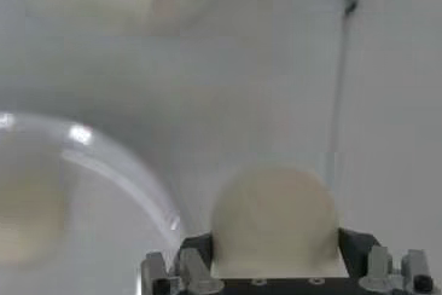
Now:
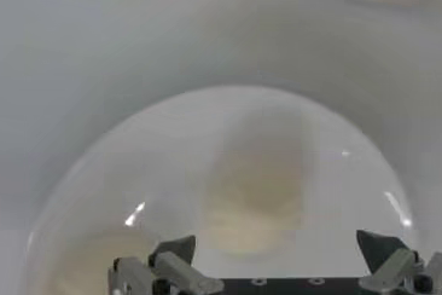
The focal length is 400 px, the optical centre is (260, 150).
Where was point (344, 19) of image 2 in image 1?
[104, 49]
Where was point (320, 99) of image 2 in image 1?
[85, 119]
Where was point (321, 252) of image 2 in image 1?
[97, 253]
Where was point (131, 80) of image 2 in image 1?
out of view
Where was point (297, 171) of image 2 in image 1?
[62, 184]
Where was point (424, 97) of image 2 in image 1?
[190, 109]
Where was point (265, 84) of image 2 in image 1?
[26, 110]
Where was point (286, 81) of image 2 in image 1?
[49, 106]
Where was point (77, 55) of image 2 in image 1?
out of view
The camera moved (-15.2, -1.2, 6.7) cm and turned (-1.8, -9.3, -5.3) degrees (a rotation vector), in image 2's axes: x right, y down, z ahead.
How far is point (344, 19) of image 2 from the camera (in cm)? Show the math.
In image 1: (104, 49)
Lens distortion: small
With the camera's turn undone = (104, 49) rotated by (1.8, 9.3, 5.3) degrees = (184, 30)
Disparity in x = 184 - 344 = -160 px
Pixels from centre = 184 - 260 = -76 px
Depth = (focal length * move right - pixels from centre * move ahead) / disparity = (400 * (-15.2) - (-76) * 6.7) / (-160) = (-6080 - (-509.2)) / (-160) = -5570.8 / (-160) = 34.8 cm
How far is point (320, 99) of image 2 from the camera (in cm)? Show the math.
In image 1: (85, 119)
Lens distortion: small
With the camera's turn undone = (85, 119) rotated by (1.8, 9.3, 5.3) degrees = (161, 96)
Disparity in x = 161 - 320 = -159 px
Pixels from centre = 161 - 260 = -99 px
Depth = (focal length * move right - pixels from centre * move ahead) / disparity = (400 * (-15.2) - (-99) * 6.7) / (-159) = (-6080 - (-663.3)) / (-159) = -5416.7 / (-159) = 34.1 cm
